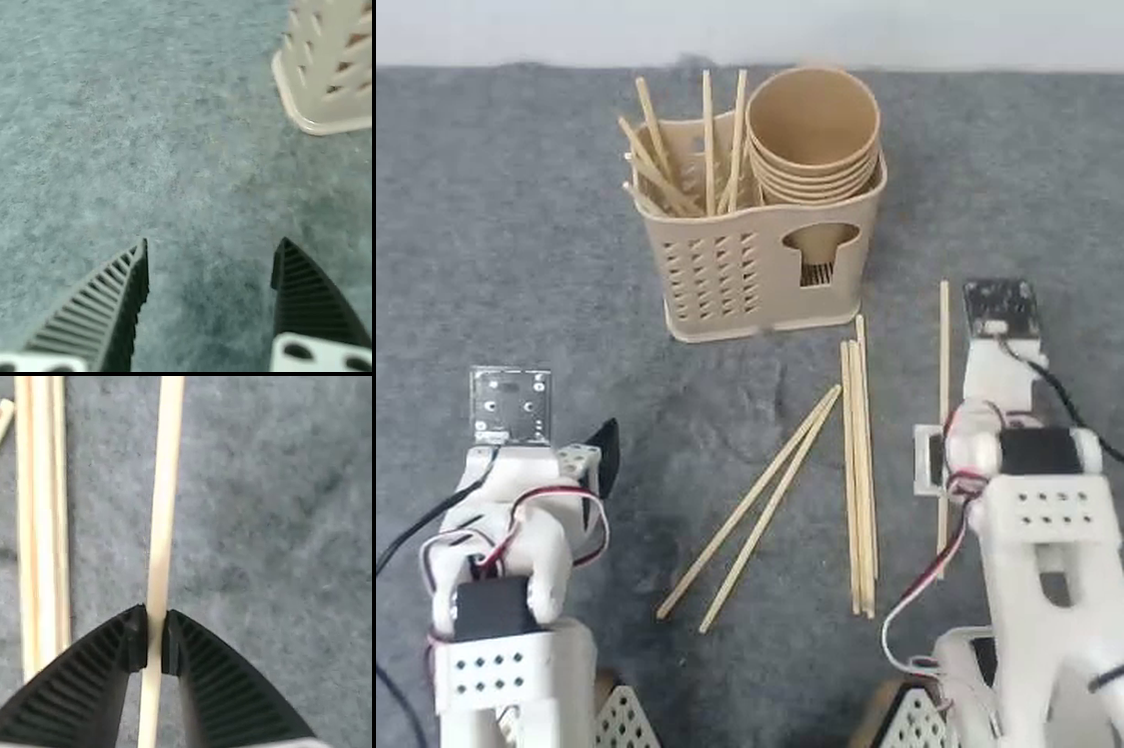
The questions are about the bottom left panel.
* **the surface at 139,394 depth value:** 6 inches
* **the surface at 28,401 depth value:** 6 inches
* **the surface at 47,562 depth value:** 6 inches
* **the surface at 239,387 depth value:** 6 inches
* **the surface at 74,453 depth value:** 6 inches
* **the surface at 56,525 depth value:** 6 inches
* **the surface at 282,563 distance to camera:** 7 inches
